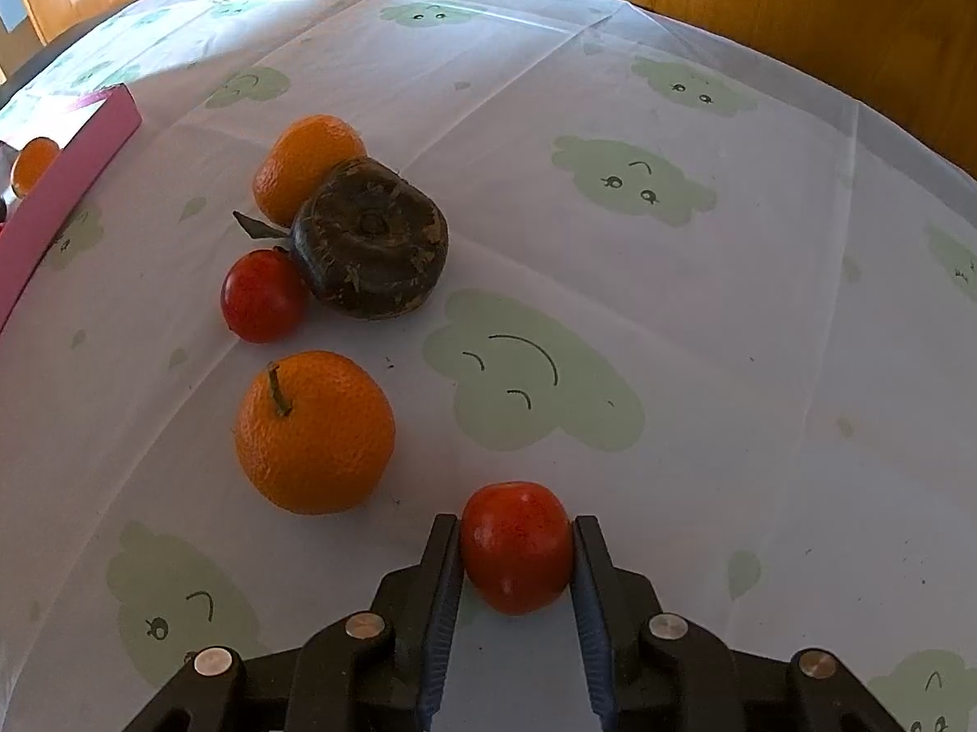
Would you mind estimating how wide the red fruit seen at (518,546) is? Give it in cm. Answer in a sentence. The estimated width of the red fruit seen at (518,546) is 2.5 cm.
closer one? the tablecloth seen at (690,317) / the red fruit seen at (518,546)
Answer in a sentence. Out of the tablecloth seen at (690,317) and the red fruit seen at (518,546), closest to the camera is the red fruit.
Length of the straight line joining the tablecloth seen at (690,317) and the red fruit seen at (518,546)? Give it in cm. Reply in plain English. Straight-line distance, the tablecloth seen at (690,317) to the red fruit seen at (518,546): 9.5 cm.
